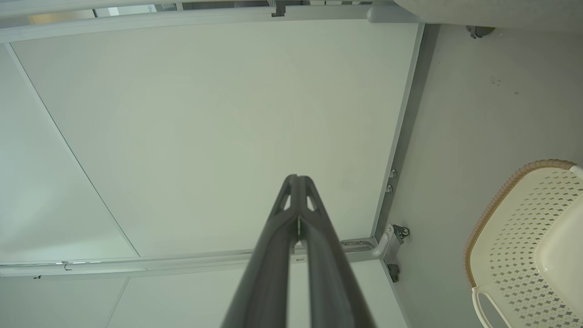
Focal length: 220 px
Tell me the distance from the viewpoint to point (422, 236).
A. 126.5 centimetres
B. 80.3 centimetres
Answer:
B
Tell me the distance from the viewpoint to point (432, 187).
A. 141.7 centimetres
B. 38.0 centimetres
C. 273.8 centimetres
D. 73.3 centimetres
Answer:
D
Tell me the distance from the viewpoint to point (462, 156).
A. 25.0 centimetres
B. 38.8 centimetres
C. 60.0 centimetres
Answer:
C
Tell me the distance from the viewpoint to point (436, 160).
A. 17.9 centimetres
B. 44.7 centimetres
C. 28.3 centimetres
D. 70.6 centimetres
Answer:
D
